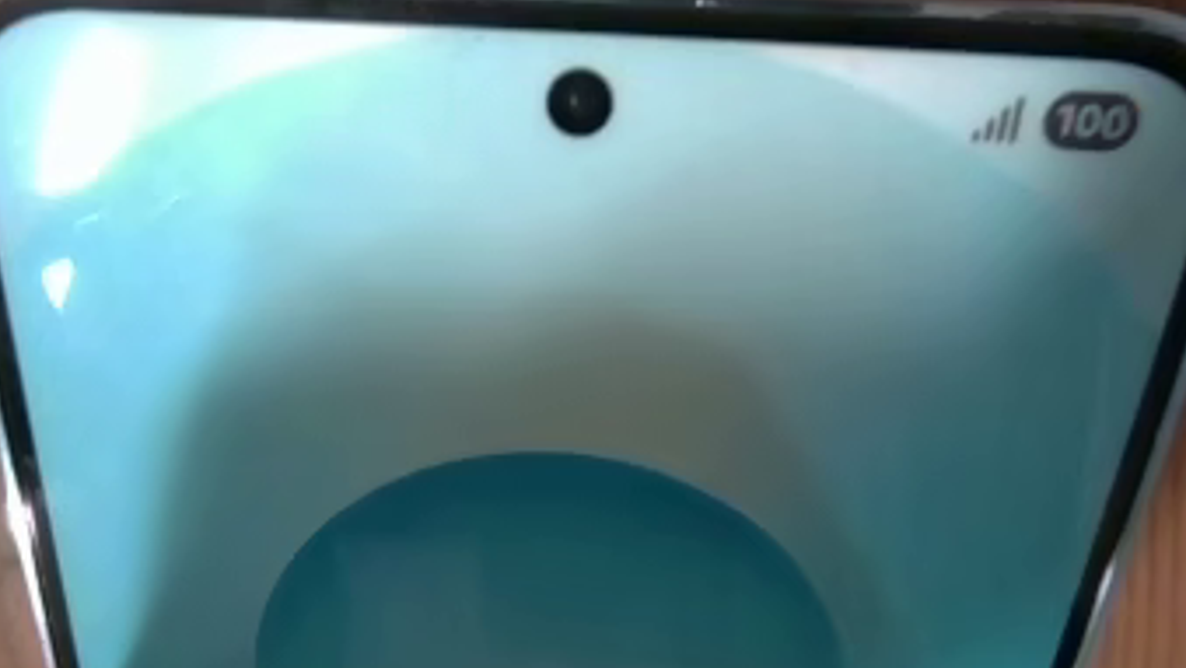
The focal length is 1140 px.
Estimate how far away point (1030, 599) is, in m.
0.074
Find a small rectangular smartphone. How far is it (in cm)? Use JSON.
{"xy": [593, 334], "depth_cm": 6.7}
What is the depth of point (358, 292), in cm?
6.7
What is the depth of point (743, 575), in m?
0.074
